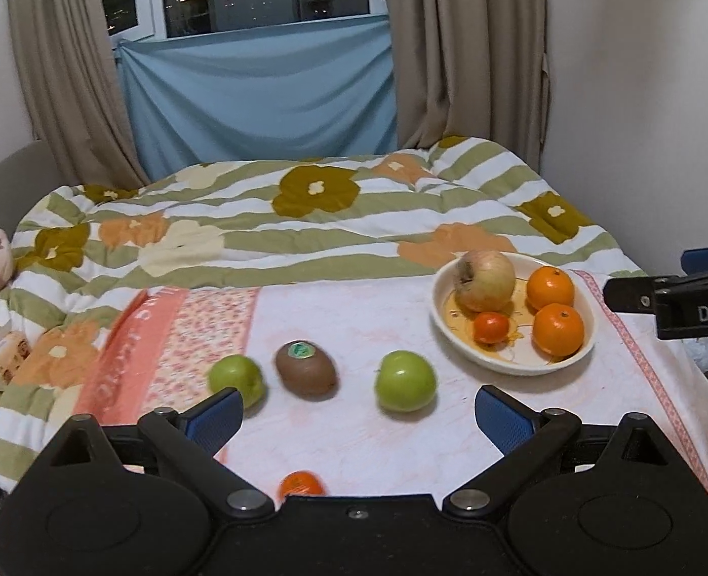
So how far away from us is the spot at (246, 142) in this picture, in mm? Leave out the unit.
1507
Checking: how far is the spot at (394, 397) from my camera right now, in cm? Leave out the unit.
31.1
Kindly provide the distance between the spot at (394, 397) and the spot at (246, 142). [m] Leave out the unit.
1.484
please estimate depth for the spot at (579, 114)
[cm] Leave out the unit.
111.0
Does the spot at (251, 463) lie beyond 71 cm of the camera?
no
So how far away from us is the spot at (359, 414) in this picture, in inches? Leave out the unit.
13.2
